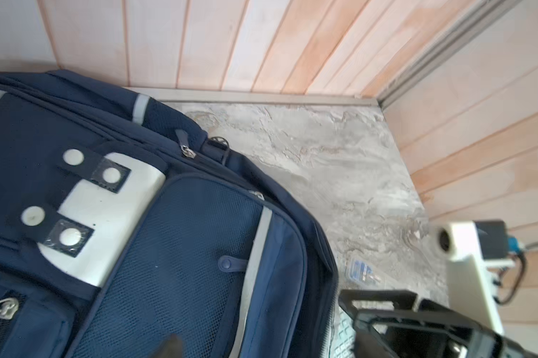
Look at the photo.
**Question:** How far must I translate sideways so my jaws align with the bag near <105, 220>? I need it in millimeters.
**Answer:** Looks like 142 mm left.

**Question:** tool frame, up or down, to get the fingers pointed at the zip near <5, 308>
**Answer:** It's down.

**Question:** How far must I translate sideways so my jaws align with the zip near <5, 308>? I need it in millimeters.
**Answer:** Looks like 183 mm left.

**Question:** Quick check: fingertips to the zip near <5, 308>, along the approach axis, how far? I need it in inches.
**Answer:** About 2.4 in.

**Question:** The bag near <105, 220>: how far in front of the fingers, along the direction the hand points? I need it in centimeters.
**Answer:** Around 12.7 cm to go.

